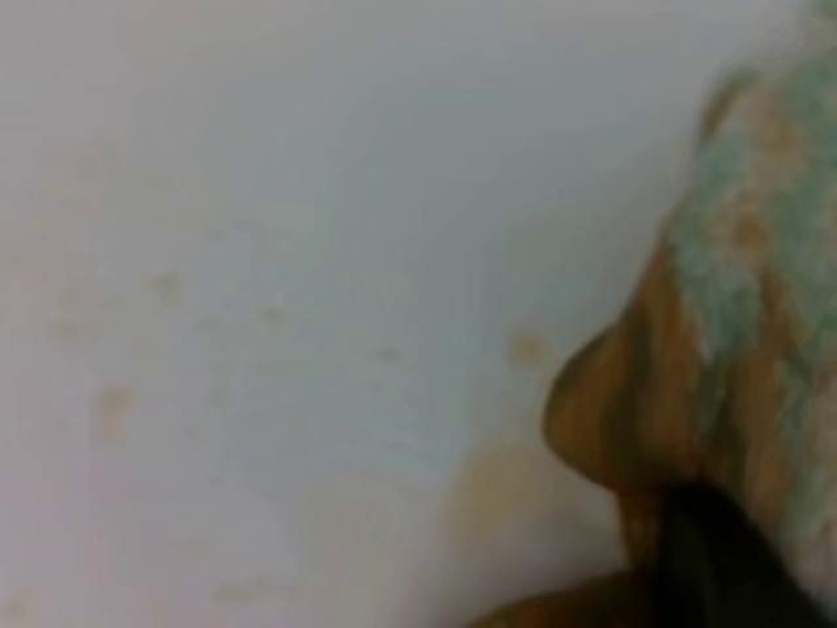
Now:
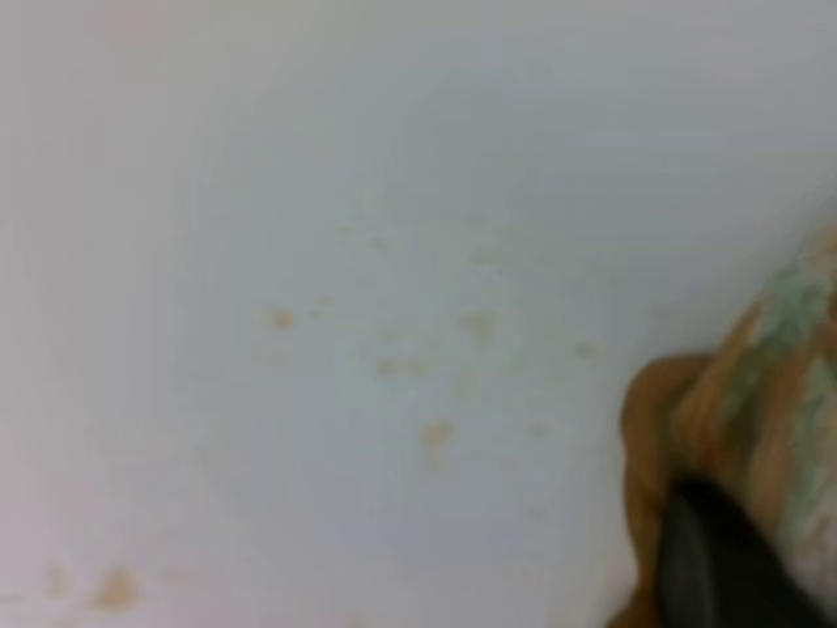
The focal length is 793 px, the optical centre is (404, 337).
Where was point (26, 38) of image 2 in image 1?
out of view
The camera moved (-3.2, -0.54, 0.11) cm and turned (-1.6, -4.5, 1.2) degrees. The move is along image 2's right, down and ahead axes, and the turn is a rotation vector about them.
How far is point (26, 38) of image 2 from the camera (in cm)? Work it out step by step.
Match in image 1: out of view, so can't triangulate
Depth by eye ~ 15.7 cm
